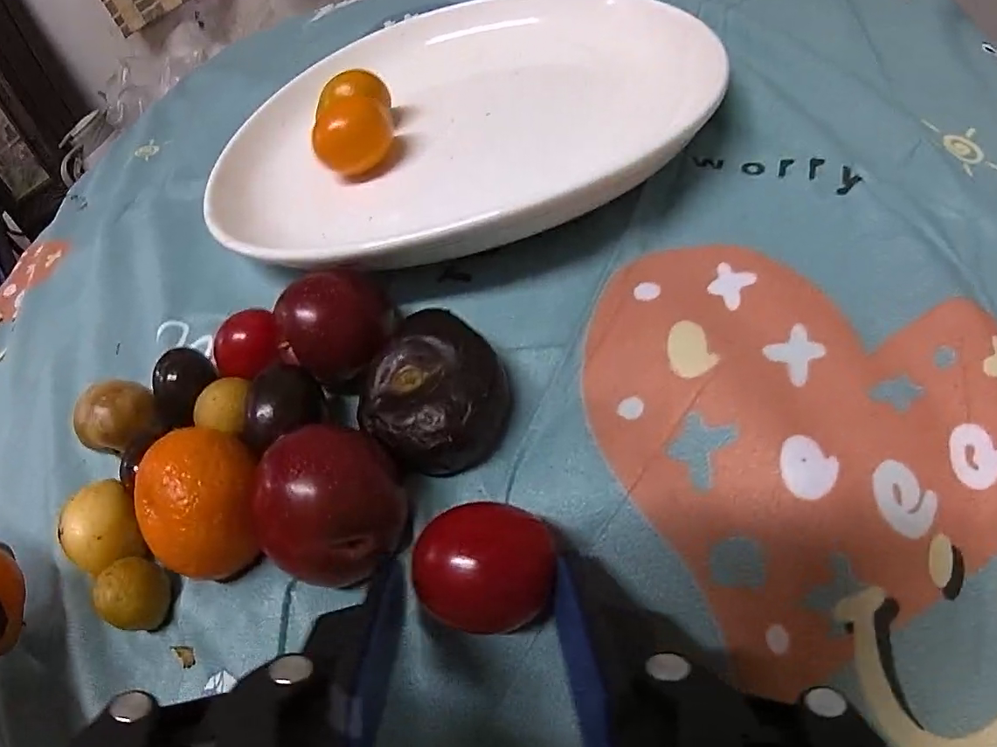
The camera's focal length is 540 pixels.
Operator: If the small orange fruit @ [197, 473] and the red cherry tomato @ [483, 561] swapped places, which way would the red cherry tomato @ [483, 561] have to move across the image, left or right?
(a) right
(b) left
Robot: b
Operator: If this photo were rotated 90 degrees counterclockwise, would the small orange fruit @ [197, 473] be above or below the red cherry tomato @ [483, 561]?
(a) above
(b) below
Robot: b
